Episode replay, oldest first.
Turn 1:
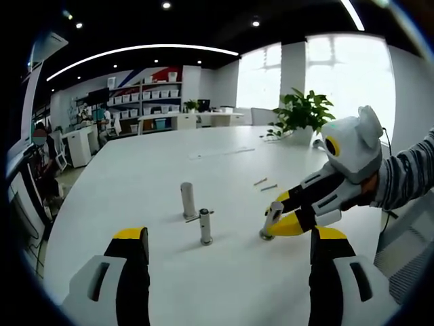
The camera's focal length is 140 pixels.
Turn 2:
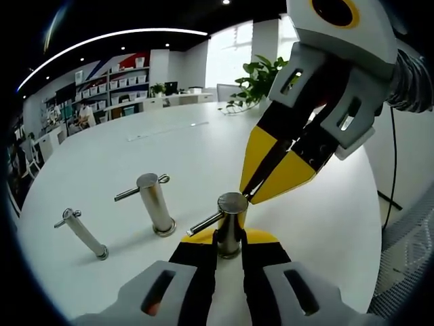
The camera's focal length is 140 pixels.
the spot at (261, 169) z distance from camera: 95 millimetres.
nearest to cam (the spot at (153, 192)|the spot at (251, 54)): The spot at (153, 192).
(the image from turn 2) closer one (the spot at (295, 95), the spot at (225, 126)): The spot at (295, 95).
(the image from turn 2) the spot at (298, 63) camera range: 75 millimetres.
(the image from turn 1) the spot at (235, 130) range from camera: 1063 millimetres.
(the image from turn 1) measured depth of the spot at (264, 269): 150 millimetres.
